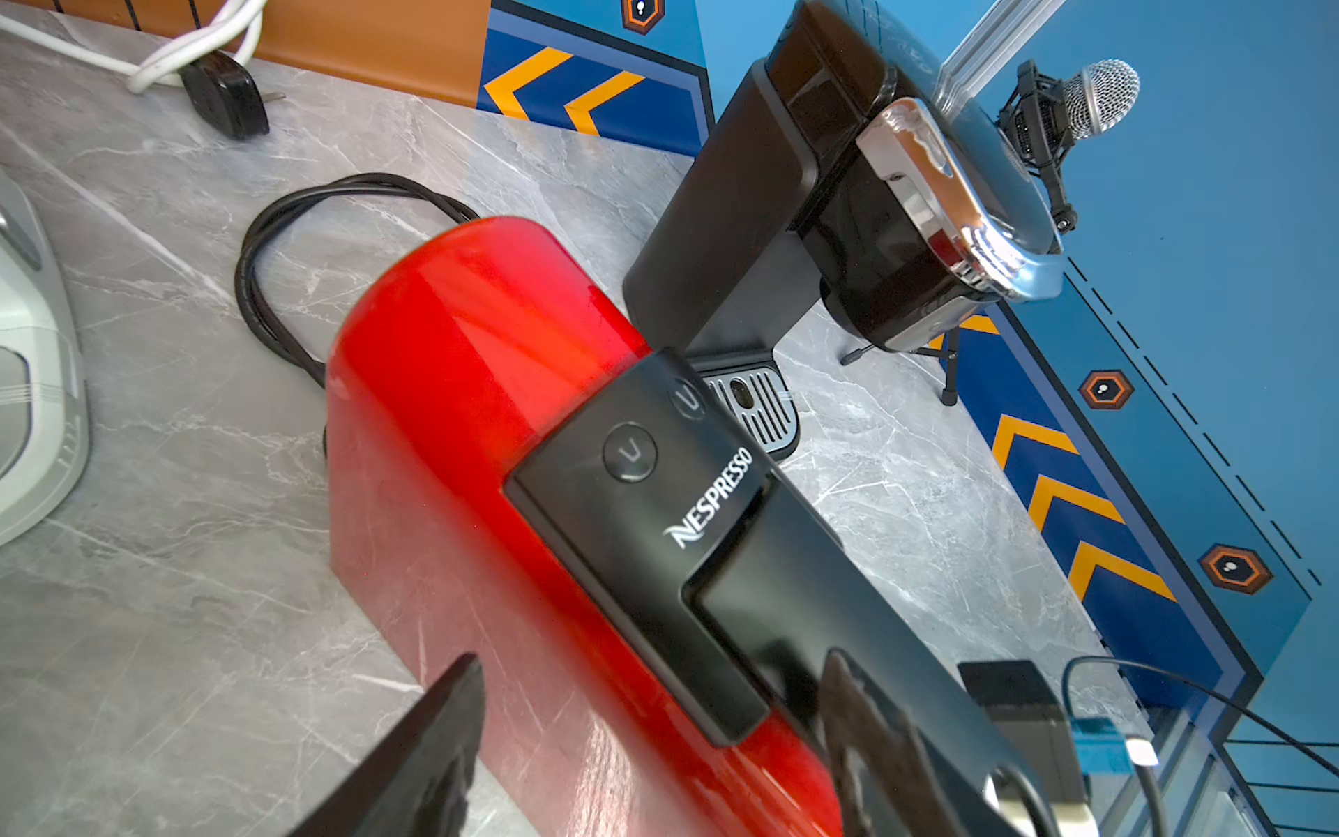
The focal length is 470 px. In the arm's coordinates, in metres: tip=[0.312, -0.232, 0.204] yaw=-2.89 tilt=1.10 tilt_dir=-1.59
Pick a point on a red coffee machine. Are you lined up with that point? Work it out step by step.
Red coffee machine: pixel (465, 406)
Where the gripper would land if lowered straight down: (486, 708)
Gap right in the image ≈ -0.046 m
Gap up in the image ≈ 0.049 m
Image right, in the arm's axes = (cos(yaw), sin(yaw)) = (cos(-2.89), sin(-2.89)) = (-0.969, -0.249)
Image up, in the arm's axes = (-sin(yaw), cos(yaw)) = (0.249, -0.969)
Move = gap right · image right + gap up · image up = -0.046 · (-0.969, -0.249) + 0.049 · (0.249, -0.969) = (0.057, -0.036) m
Goal = tip + move = (0.312, -0.232) + (0.057, -0.036) = (0.369, -0.268) m
Length of the move = √(0.057² + (-0.036)²) = 0.067 m
Lined up (within 0.02 m)? 0.067 ≥ 0.02, so no
